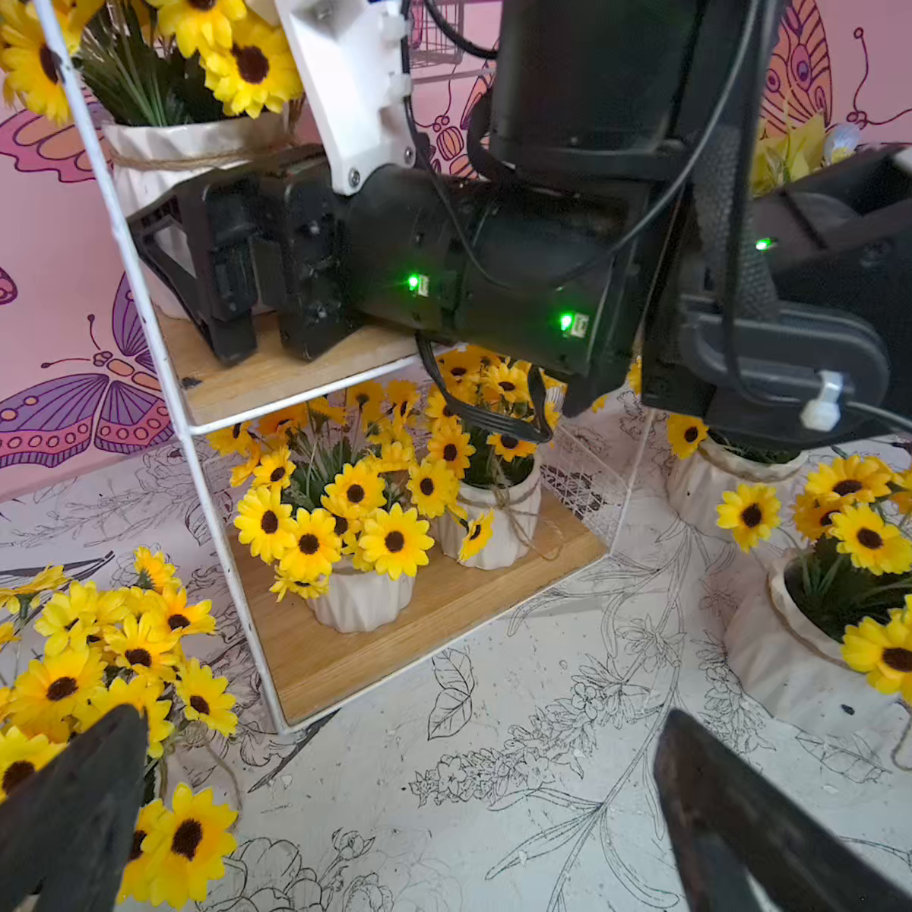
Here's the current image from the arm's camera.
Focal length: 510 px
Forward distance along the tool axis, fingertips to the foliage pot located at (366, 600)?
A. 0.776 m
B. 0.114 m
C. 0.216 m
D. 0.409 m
C.
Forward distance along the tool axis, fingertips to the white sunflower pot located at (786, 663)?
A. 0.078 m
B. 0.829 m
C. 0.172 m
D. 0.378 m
C.
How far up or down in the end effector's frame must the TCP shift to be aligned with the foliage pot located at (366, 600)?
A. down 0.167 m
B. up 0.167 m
A.
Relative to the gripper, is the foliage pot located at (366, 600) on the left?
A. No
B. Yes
B.
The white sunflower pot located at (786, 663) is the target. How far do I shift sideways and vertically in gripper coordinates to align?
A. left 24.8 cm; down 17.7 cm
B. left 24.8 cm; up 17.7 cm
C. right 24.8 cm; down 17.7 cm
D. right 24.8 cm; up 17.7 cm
C.
